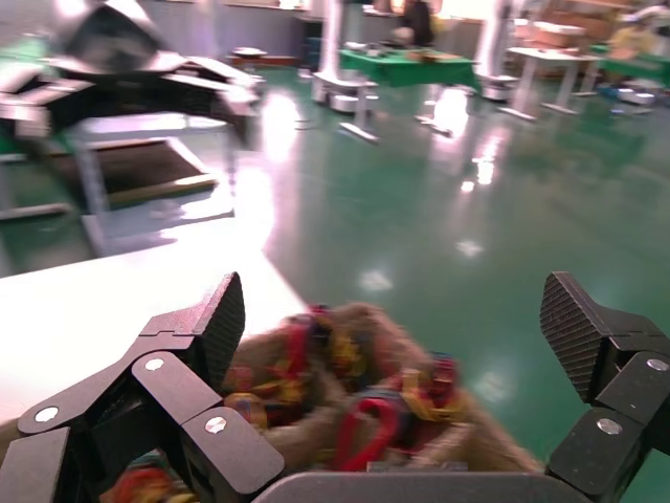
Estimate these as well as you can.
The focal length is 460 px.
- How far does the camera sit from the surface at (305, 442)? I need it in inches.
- About 16.7 inches.
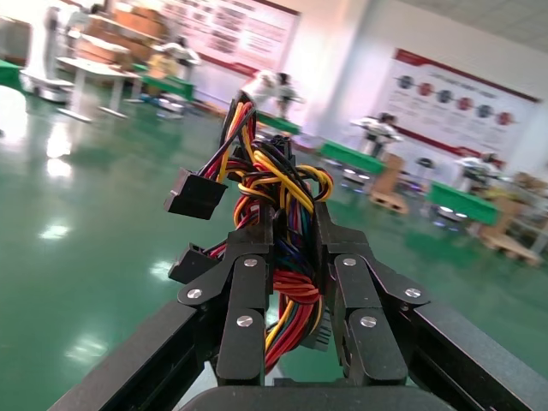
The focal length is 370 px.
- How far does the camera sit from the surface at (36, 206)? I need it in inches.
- About 101.9 inches.
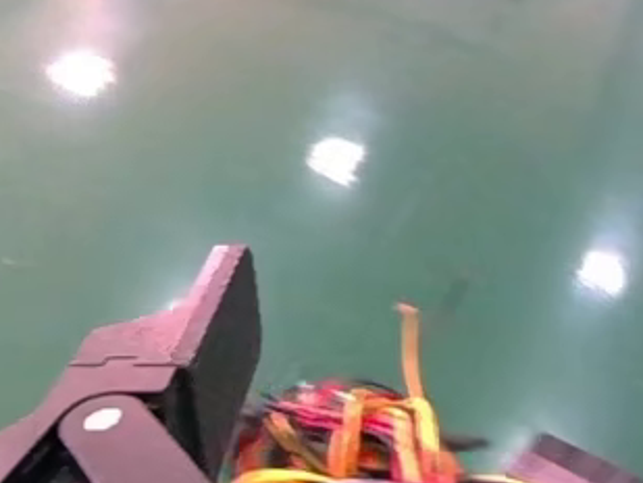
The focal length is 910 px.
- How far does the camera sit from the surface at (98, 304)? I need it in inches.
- About 70.4 inches.
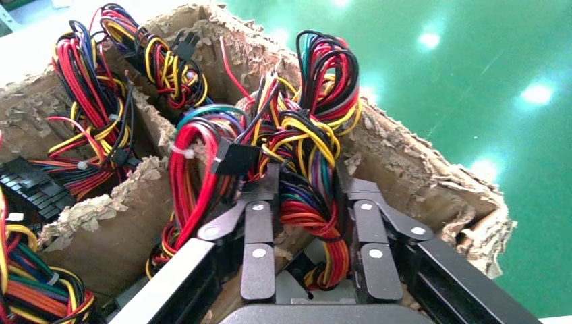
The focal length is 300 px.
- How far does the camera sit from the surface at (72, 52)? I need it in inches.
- About 6.9 inches.
